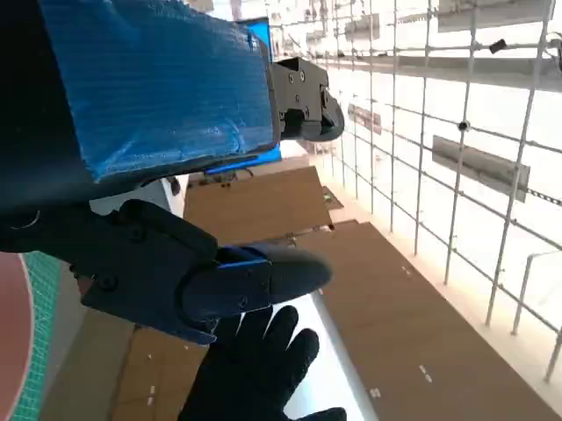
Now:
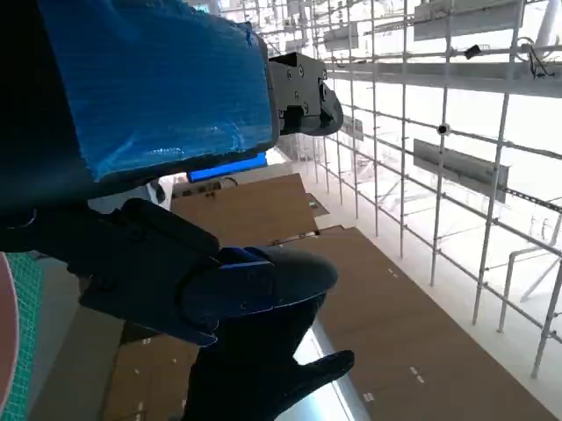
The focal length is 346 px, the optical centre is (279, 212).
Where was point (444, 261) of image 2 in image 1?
[459, 260]
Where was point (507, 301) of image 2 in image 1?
[523, 303]
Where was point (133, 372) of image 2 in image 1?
[147, 356]
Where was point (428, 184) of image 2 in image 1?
[446, 181]
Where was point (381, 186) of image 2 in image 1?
[398, 181]
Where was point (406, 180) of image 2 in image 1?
[423, 176]
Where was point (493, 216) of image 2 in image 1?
[512, 216]
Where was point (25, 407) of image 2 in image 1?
[40, 392]
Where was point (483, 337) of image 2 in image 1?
[496, 339]
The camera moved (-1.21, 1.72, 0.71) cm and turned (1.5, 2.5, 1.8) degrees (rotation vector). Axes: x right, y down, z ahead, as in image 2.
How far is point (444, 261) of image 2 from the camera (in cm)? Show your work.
In image 1: (459, 260)
Lens distortion: small
Corrected for the turn = (459, 260) rotated by (-1.5, -2.5, -1.8) degrees = (442, 263)
Shift in x = 442 − 444 = -2 px, too small to triangulate
Depth by eye ≈ 317.2 cm
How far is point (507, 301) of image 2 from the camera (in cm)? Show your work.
In image 1: (523, 303)
Lens distortion: small
Corrected for the turn = (523, 303) rotated by (-1.5, -2.5, -1.8) degrees = (505, 303)
Shift in x = 505 − 507 = -2 px, too small to triangulate
Depth by eye ≈ 251.4 cm
